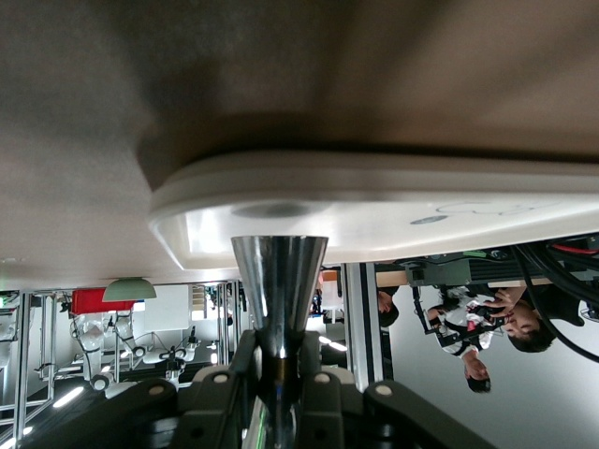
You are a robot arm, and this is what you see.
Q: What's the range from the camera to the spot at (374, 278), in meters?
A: 0.529 meters.
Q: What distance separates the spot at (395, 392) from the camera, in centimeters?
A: 10.9 centimeters.
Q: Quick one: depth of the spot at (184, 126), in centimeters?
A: 7.5 centimeters.
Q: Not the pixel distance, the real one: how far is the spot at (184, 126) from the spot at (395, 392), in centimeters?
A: 9.4 centimeters.
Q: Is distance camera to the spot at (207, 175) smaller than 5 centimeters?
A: No.
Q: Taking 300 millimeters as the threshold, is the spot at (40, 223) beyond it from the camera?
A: No.
